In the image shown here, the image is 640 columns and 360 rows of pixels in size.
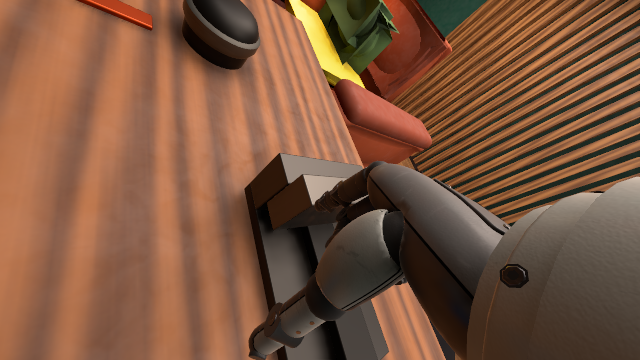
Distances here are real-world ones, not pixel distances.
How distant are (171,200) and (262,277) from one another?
13.3cm

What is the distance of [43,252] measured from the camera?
17.3 centimetres

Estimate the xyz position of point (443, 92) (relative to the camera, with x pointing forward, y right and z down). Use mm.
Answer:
(3055, 1644, -1165)

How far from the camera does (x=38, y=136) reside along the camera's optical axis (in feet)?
0.66

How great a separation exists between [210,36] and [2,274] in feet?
1.14

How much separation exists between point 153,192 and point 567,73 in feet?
11.34

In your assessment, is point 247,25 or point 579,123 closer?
point 247,25

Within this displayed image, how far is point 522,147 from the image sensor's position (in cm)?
246.4

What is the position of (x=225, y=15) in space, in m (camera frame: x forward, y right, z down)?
(0.347, -0.143, -0.248)

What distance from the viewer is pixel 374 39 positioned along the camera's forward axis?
1445 millimetres

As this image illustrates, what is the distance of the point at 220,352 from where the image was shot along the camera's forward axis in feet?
0.70

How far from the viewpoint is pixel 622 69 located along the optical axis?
79.39 inches

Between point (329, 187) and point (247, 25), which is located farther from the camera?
point (247, 25)

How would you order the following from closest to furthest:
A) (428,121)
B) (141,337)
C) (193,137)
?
(141,337), (193,137), (428,121)

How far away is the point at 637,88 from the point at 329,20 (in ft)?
9.03

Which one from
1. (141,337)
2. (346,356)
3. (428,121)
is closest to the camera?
(141,337)

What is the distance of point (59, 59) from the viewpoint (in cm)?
24.2

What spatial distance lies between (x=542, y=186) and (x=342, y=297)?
3286mm

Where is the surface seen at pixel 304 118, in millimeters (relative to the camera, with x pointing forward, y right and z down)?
(498, -34, -133)

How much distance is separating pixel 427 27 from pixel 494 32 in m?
1.84

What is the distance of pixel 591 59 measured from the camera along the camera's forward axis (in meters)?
2.15

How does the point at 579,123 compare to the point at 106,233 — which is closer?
the point at 106,233

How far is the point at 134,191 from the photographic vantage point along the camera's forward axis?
0.23 metres
